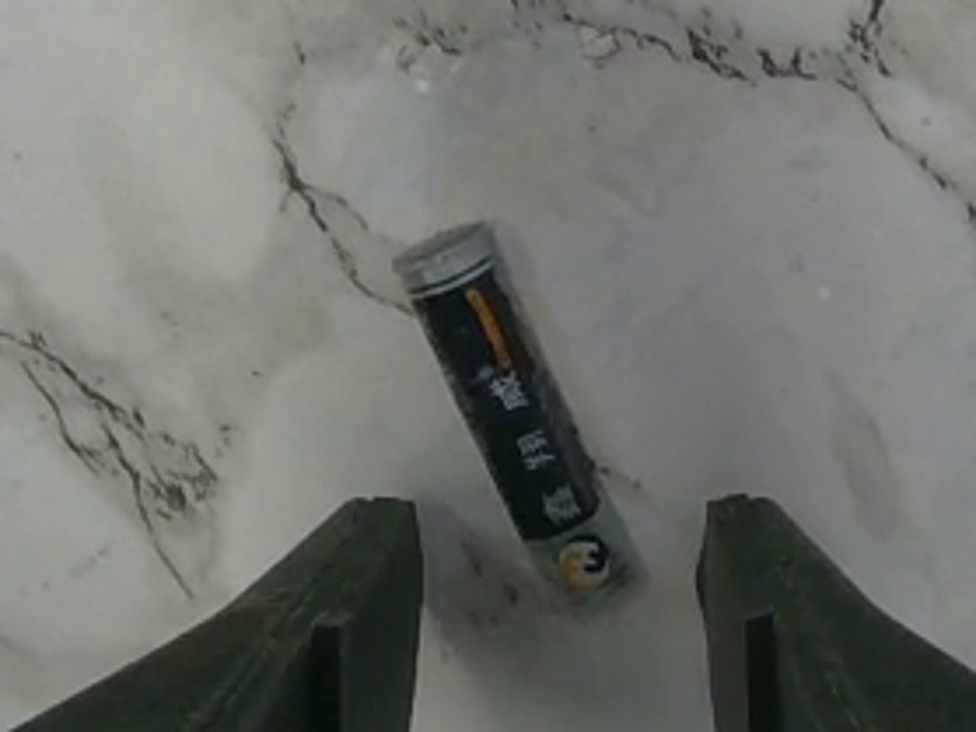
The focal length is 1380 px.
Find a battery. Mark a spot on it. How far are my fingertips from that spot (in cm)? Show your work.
Where the fingertips would meet: pixel (561, 529), depth: about 14.9 cm
Battery: pixel (456, 278), depth: about 14.4 cm
Forward = object depth - fingertip depth = 14.4 - 14.9 = -0.5 cm
Right of the fingertips: about -1.1 cm
Down from the fingertips: about -2.7 cm
Straight-line distance = sqrt(forward^2 + right^2 + down^2) = sqrt((-0.5)^2 + (-1.1)^2 + (-2.7)^2) = 3.0 cm
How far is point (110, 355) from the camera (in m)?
0.15
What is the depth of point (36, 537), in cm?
16.3
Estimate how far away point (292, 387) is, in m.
0.15
